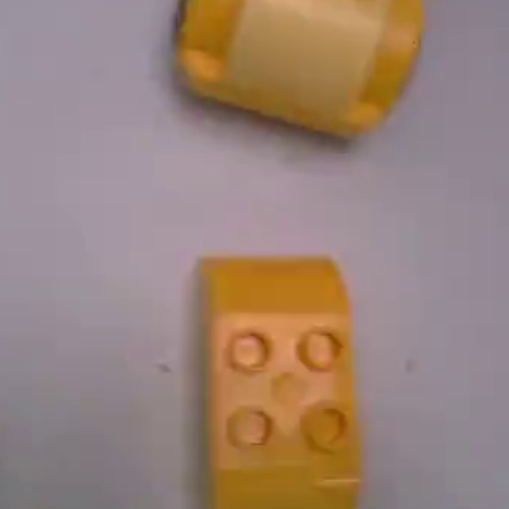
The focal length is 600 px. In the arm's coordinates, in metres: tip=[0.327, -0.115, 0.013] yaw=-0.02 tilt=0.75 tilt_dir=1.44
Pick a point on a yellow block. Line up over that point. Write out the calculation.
Yellow block: at (286, 394)
Spot straight below the gripper: (227, 438)
Error right in the picture ≈ 0.013 m
Error up in the picture ≈ 0.009 m
Picture right, in the arm's axes = (cos(yaw), sin(yaw)) = (cos(-0.02), sin(-0.02)) = (1.000, -0.020)
Picture up, in the arm's axes = (-sin(yaw), cos(yaw)) = (0.020, 1.000)
Move = error right · picture right + error up · picture up = 0.013 · (1.000, -0.020) + 0.009 · (0.020, 1.000) = (0.013, 0.009) m
New position = tip + move = (0.327, -0.115) + (0.013, 0.009) = (0.340, -0.106) m
Length of the move = √(0.013² + 0.009²) = 0.016 m
Lined up to begin with (within 0.02 m)? 0.016 < 0.02, so yes
